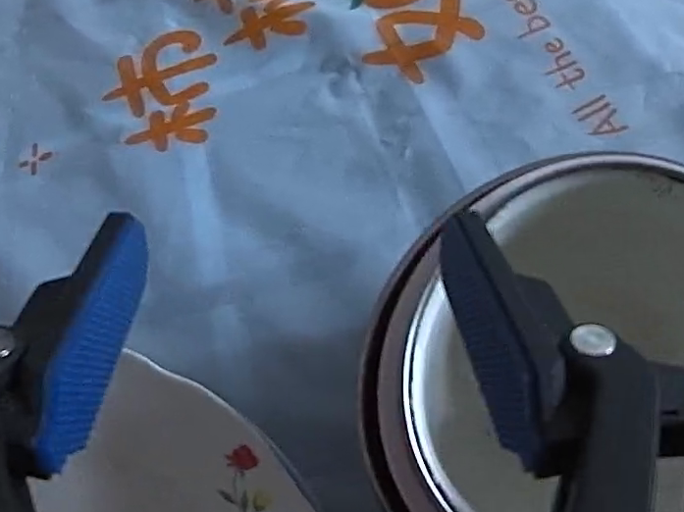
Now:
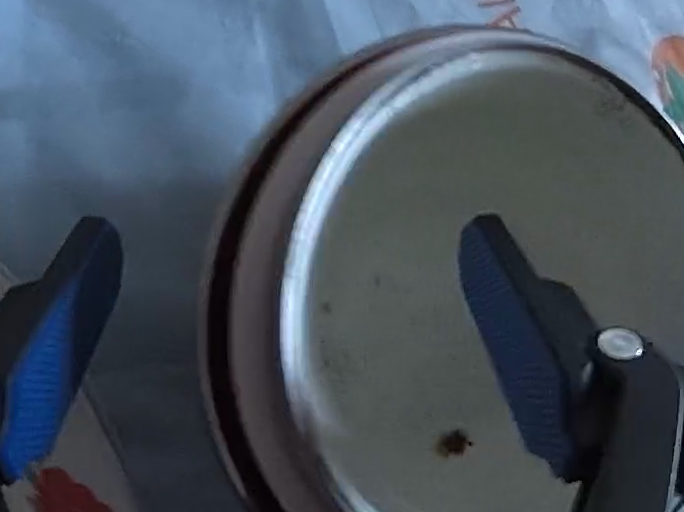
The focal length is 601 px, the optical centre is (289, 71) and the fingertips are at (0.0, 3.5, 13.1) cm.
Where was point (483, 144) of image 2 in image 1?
[567, 250]
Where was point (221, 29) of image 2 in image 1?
[373, 205]
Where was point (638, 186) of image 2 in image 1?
out of view
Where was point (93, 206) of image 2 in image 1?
[296, 359]
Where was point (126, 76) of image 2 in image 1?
[307, 257]
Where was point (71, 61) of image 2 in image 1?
[263, 254]
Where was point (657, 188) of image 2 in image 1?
out of view
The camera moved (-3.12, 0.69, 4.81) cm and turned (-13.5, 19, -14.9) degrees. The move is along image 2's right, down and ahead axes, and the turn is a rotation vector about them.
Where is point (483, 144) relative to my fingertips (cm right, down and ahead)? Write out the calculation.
Match in image 1: (567, 250)
Lens distortion: too large to triangulate
Estimated depth: about 13.2 cm
Right of the camera: about 4.4 cm
Down from the camera: about 1.7 cm
Offset = (right, down, depth) - fingertips = (4.4, 1.7, 13.2) - (0.0, 3.5, 13.1) = (4.4, -1.8, 0.1) cm
Is that point where the fingertips would close? maybe
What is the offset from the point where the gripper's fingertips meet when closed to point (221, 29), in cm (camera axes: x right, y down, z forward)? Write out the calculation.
Match in image 1: (373, 205)
Lens distortion: small
Without the rotation = (373, 205) rotated by (13.5, -19, 14.9) degrees = (155, 53)
Shift in x = 155 - 221 = -66 px
Pixels from centre = 155 - 289 = -134 px
Depth = (focal length * move right - pixels from centre * move ahead) / shift = (601 * (-3.12) - (-134) * 4.81) / (-66) = (-1875.12 - (-644.54)) / (-66) = -1230.58 / (-66) = 18.6 cm
Right of the camera = (x - centre x) * depth / focal length = (221 - 289) * 18.6 / 601 = -2.1 cm
Down from the camera = (y - centre y) * depth / focal length = (29 - 71) * 18.6 / 601 = -1.3 cm
Offset = (right, down, depth) - fingertips = (-2.1, -1.3, 18.6) - (0.0, 3.5, 13.1) = (-2.1, -4.8, 5.5) cm
Is that point where the fingertips would close? no
